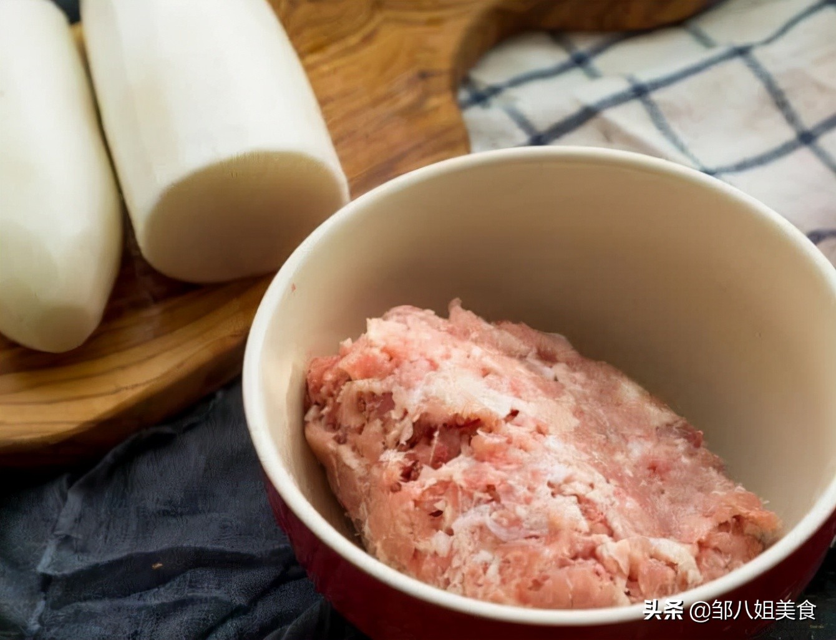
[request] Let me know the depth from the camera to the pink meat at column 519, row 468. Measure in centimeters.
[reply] The distance between the lens and the pink meat at column 519, row 468 is 29.8 cm.
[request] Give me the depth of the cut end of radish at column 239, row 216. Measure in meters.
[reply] From the viewpoint of this photo, the cut end of radish at column 239, row 216 is 0.398 m away.
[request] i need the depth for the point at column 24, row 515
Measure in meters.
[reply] The camera sees the point at column 24, row 515 at a depth of 0.386 m.
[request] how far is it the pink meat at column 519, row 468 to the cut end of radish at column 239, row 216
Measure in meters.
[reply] Measured in 3D, the distance from the pink meat at column 519, row 468 to the cut end of radish at column 239, row 216 is 0.143 m.
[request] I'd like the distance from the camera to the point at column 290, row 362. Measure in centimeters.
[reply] Relative to the camera, the point at column 290, row 362 sits at a depth of 32.0 cm.
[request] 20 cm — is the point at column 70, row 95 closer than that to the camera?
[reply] no
